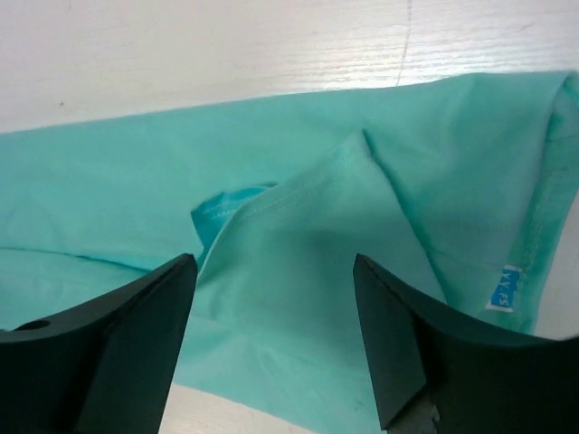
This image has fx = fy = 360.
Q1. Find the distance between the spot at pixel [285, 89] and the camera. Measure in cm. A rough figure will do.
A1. The depth of the spot at pixel [285, 89] is 21 cm.

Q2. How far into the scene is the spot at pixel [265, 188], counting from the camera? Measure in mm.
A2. From where the picture was taken, the spot at pixel [265, 188] is about 224 mm away.

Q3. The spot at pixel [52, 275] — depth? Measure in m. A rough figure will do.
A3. The range from the camera to the spot at pixel [52, 275] is 0.36 m.

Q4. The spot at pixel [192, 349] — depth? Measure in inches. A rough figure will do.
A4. In camera coordinates, the spot at pixel [192, 349] has a depth of 11 in.

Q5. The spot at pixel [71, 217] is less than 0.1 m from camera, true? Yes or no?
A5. No.

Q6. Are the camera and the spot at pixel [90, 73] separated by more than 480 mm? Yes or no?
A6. No.

